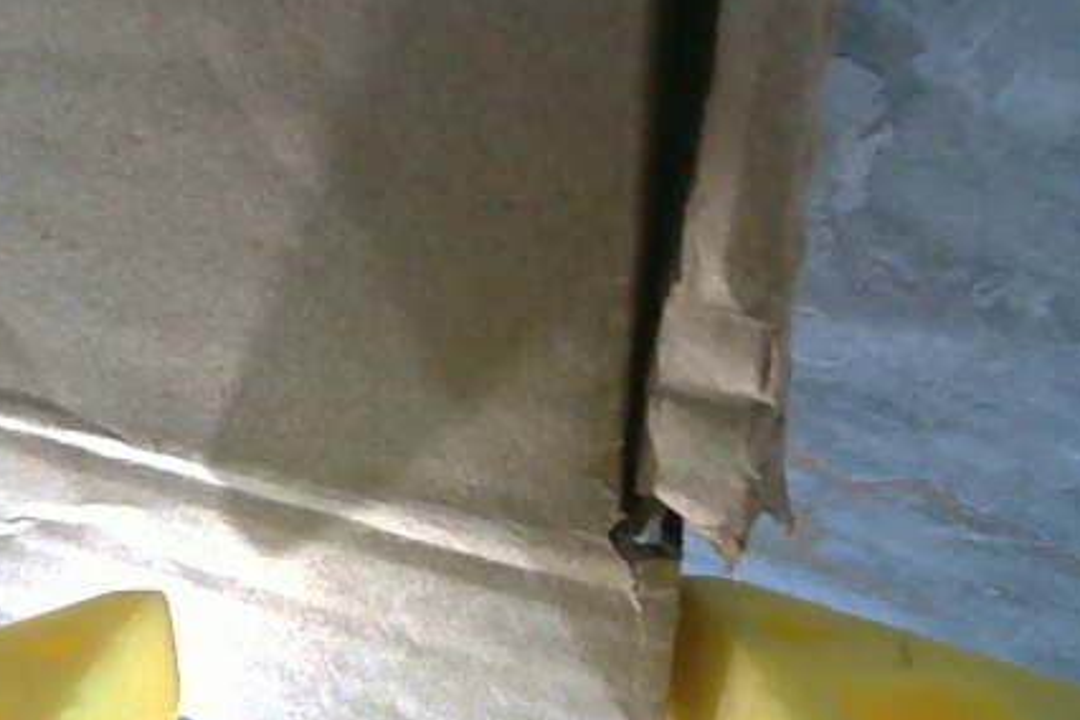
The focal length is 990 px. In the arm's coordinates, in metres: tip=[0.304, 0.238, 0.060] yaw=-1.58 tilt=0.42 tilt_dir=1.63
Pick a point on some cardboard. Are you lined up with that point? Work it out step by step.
Cardboard: pixel (120, 67)
Going straight down, the gripper lands at: (523, 443)
Offset right in the picture ≈ -0.053 m
Offset up in the picture ≈ 0.041 m
Picture right, in the arm's axes = (cos(yaw), sin(yaw)) = (cos(-1.58), sin(-1.58)) = (-0.009, -1.000)
Picture up, in the arm's axes = (-sin(yaw), cos(yaw)) = (1.000, -0.009)
Move = offset right × picture right + offset up × picture up = -0.053 × (-0.009, -1.000) + 0.041 × (1.000, -0.009) = (0.041, 0.053) m
Target = tip + move = (0.304, 0.238) + (0.041, 0.053) = (0.345, 0.291) m
Length of the move = √(0.041² + 0.053²) = 0.067 m
Lined up (within 0.02 m)? 0.067 ≥ 0.02, so no
